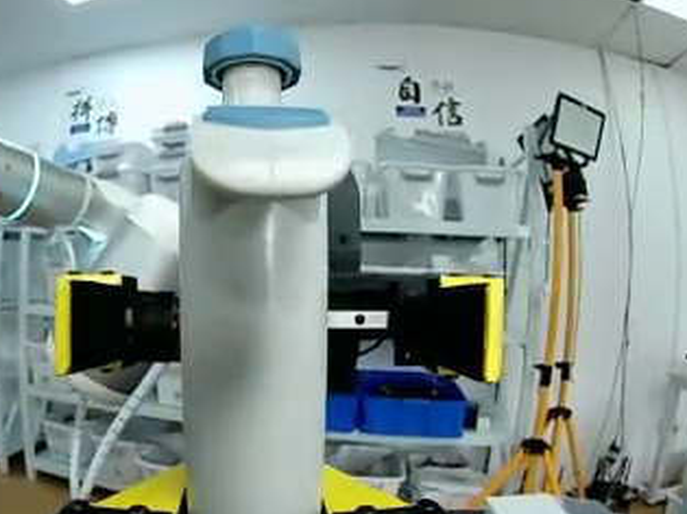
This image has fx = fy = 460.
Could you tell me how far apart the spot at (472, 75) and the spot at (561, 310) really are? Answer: 1.34 m
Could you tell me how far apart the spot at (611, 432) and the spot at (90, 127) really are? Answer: 3.61 m
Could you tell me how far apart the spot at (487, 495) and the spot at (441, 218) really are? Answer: 1.12 m
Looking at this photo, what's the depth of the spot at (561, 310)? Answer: 2.16 m
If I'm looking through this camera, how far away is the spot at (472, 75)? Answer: 2.40 m
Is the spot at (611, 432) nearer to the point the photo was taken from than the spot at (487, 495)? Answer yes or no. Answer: no
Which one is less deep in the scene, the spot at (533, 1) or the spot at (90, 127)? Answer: the spot at (533, 1)
